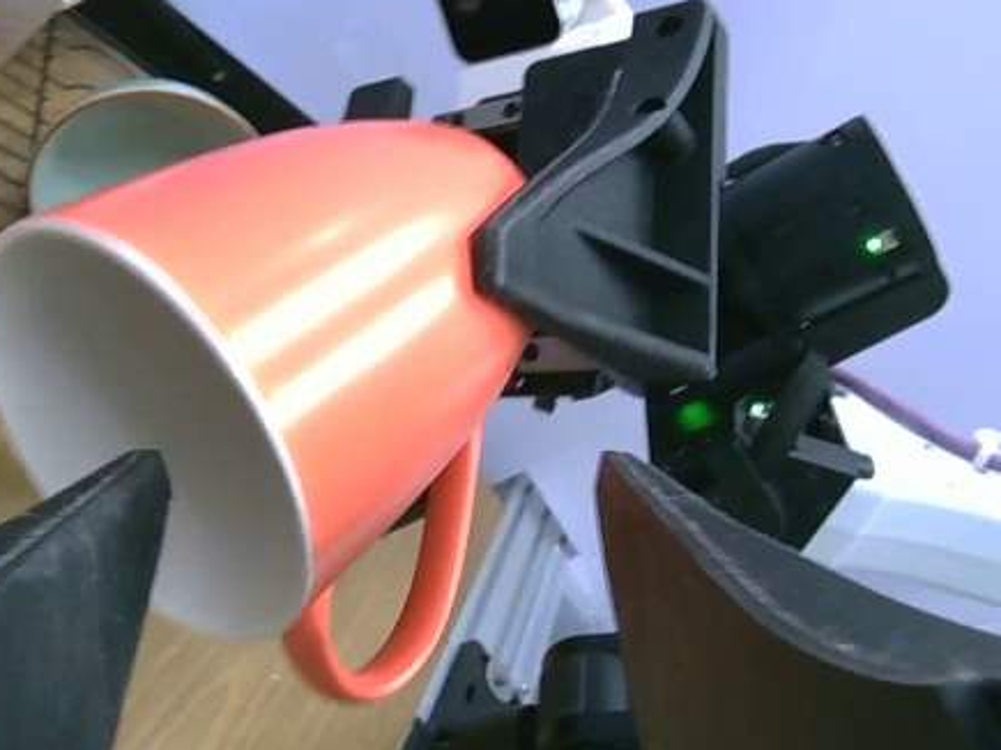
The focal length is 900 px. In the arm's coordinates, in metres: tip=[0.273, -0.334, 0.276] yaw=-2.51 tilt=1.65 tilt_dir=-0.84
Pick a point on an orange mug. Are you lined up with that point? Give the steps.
Orange mug: pixel (261, 314)
Spot straight below the gripper: (379, 474)
Error right in the image ≈ -0.035 m
Error up in the image ≈ 0.002 m
Image right, in the arm's axes = (cos(yaw), sin(yaw)) = (cos(-2.51), sin(-2.51)) = (-0.807, -0.590)
Image up, in the arm's axes = (-sin(yaw), cos(yaw)) = (0.590, -0.807)
Move = error right × image right + error up × image up = -0.035 × (-0.807, -0.590) + 0.002 × (0.590, -0.807) = (0.029, 0.019) m
New position = tip + move = (0.273, -0.334) + (0.029, 0.019) = (0.302, -0.315) m
Length of the move = √(0.029² + 0.019²) = 0.035 m
Lined up (within 0.02 m)? 0.035 ≥ 0.02, so no
